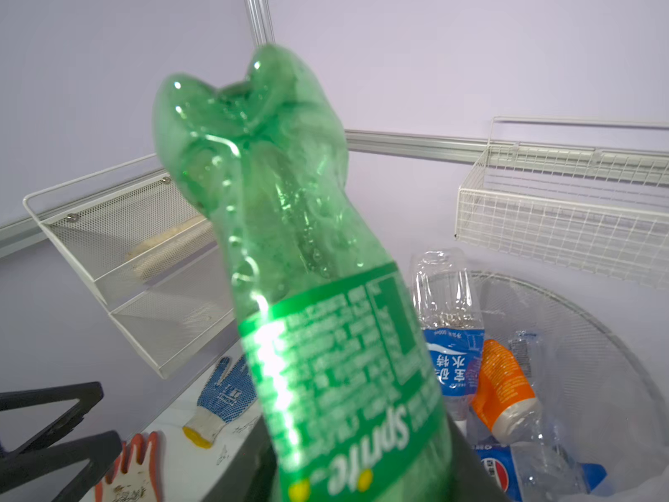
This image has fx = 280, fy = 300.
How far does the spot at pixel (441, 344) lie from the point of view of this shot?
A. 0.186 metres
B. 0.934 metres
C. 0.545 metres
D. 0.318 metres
D. 0.318 metres
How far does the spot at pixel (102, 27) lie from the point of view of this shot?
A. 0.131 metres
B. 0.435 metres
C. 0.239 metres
B. 0.435 metres
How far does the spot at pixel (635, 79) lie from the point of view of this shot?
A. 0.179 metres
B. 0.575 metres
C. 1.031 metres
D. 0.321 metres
D. 0.321 metres
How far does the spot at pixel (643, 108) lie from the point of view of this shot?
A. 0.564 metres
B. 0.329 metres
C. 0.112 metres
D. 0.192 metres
B. 0.329 metres
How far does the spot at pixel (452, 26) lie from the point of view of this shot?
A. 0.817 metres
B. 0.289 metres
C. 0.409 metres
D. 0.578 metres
C. 0.409 metres
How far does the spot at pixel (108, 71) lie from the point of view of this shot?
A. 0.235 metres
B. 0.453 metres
B. 0.453 metres
